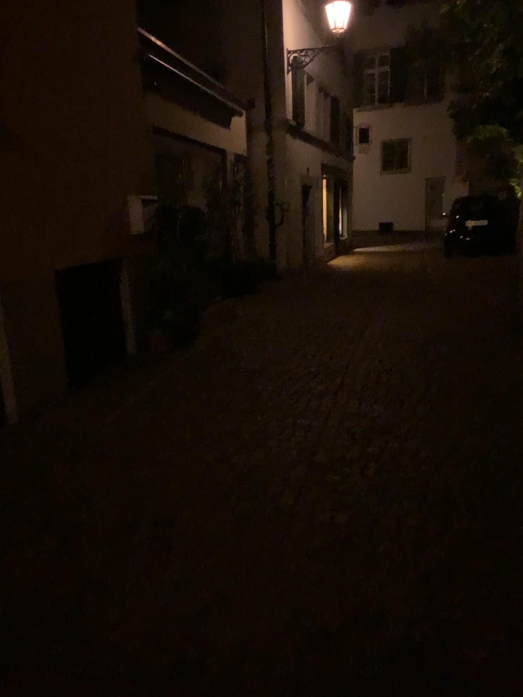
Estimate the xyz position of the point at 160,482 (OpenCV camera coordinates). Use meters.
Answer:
(-0.54, 0.77, 3.14)

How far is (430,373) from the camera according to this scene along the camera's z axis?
4953mm

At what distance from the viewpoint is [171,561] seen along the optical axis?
2439 millimetres

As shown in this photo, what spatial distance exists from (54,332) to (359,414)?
2350 millimetres

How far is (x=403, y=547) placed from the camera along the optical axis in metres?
2.49

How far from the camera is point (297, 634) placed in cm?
202

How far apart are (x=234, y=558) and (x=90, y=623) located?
635mm

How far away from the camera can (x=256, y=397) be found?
450 centimetres

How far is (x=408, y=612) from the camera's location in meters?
2.09

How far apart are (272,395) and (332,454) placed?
1.18 m

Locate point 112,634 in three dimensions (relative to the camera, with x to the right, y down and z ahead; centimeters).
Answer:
(-52, 103, 203)

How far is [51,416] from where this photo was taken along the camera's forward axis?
4.14 metres

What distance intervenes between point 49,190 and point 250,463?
2.57 m

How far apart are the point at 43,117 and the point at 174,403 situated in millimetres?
2325

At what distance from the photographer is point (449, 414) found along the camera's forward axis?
4.00m

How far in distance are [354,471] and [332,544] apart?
74 centimetres

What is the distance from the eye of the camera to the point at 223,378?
499 centimetres

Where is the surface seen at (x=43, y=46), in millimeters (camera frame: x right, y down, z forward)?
(-1590, -2161, 4246)
